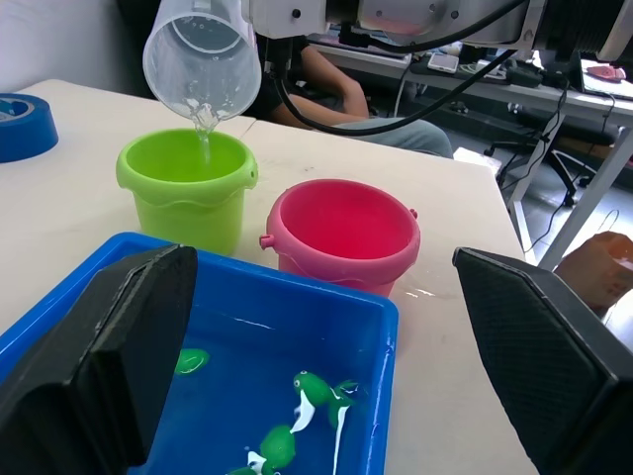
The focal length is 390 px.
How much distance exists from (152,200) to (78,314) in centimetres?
24.9

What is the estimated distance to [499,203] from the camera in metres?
0.504

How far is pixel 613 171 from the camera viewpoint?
3.424 feet

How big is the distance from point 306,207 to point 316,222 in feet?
0.060

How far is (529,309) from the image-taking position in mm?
70

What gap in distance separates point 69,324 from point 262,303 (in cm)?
19.1

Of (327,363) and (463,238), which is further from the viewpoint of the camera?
(463,238)

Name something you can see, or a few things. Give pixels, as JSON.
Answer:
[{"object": "person", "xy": [327, 83]}, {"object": "clear cup", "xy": [203, 55]}]

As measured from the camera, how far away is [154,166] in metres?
0.341

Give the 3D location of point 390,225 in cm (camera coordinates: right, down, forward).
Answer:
(6.1, -1.1, 31.1)

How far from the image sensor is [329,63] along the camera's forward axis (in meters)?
0.989

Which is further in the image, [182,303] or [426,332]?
[426,332]

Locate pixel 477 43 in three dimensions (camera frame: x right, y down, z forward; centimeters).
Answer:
(10.2, -12.3, 23.9)

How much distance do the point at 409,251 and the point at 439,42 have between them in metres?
0.133

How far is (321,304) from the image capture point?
0.239 meters

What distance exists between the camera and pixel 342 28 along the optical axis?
0.829 feet

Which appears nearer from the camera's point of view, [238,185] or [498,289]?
[498,289]

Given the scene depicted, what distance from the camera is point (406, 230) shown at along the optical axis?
29.2cm
